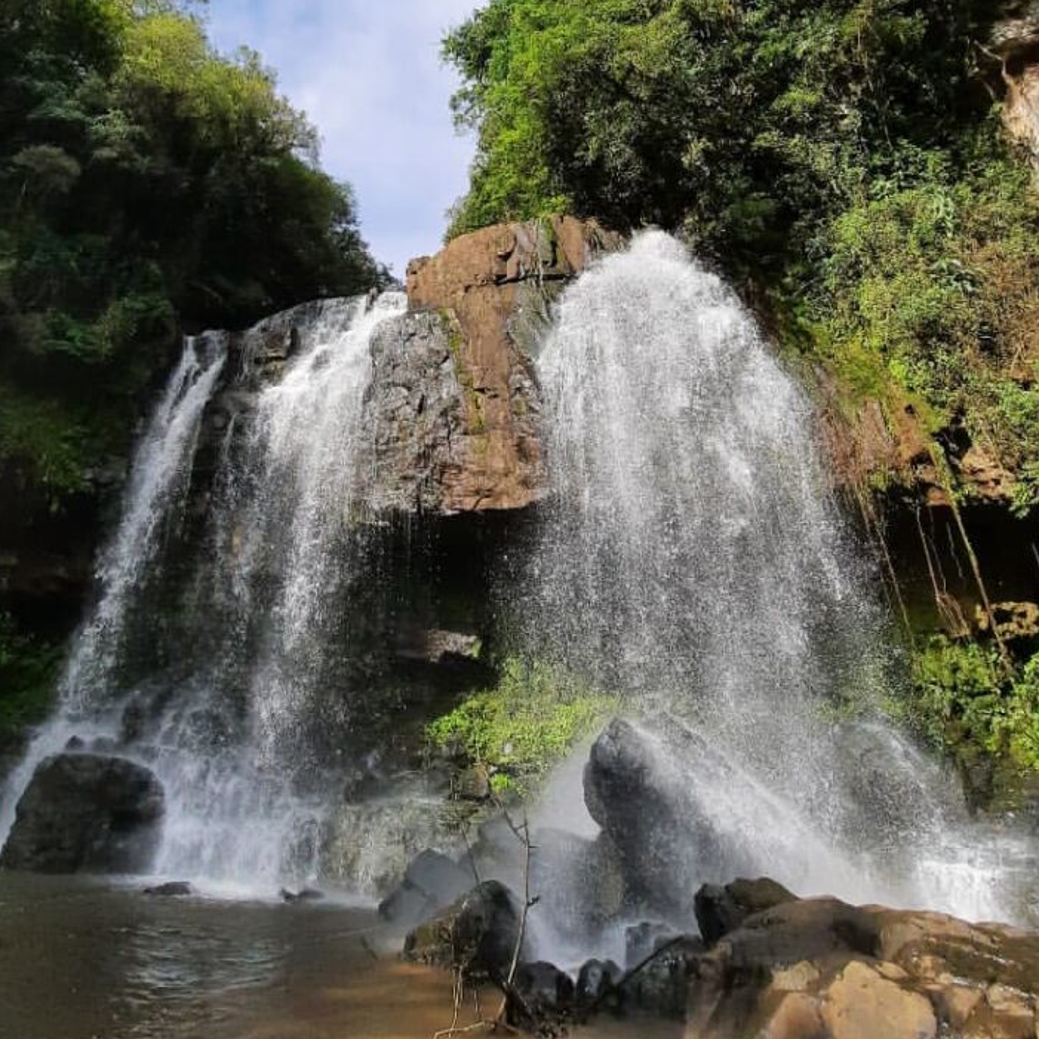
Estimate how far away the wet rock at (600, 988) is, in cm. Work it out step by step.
Endpoints: (595, 958), (595, 1012)
Physical size ≈ 32.7 cm
Size in pixels = 1012 − 958 = 54 px
Focal length ≈ 920 px
Distance = focal length × physical size / size in pixels = 920 × 32.7 / 54 = 557.1 cm
